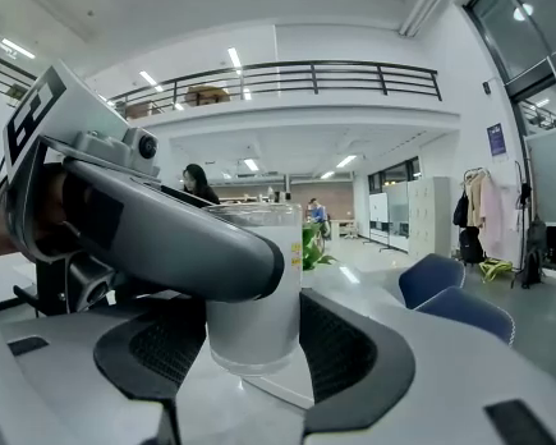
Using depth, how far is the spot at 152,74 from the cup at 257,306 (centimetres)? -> I'd say 627.3 centimetres.
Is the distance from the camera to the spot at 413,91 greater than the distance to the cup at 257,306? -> yep
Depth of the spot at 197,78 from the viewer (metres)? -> 2.825 metres or so.
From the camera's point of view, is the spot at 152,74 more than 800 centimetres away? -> nope
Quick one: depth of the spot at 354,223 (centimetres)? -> 636.7 centimetres or so.
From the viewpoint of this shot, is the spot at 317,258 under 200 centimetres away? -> yep
